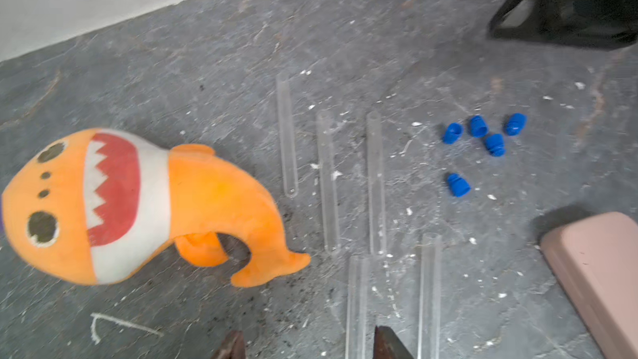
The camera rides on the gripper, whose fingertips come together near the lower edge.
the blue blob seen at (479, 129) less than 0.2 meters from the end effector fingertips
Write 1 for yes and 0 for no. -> 0
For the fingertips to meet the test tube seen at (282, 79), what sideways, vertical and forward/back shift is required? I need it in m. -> left 0.031 meters, up 0.054 meters, forward 0.304 meters
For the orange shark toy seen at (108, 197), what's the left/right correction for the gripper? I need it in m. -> left 0.142 meters
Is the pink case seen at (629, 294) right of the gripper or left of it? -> right
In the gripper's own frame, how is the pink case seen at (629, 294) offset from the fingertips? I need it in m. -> right 0.247 meters, down 0.071 meters, forward 0.090 meters
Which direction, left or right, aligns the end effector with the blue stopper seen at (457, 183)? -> right
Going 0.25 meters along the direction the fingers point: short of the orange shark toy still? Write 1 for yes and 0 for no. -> 0
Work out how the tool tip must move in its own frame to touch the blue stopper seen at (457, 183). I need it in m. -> right 0.148 meters, down 0.025 meters, forward 0.181 meters
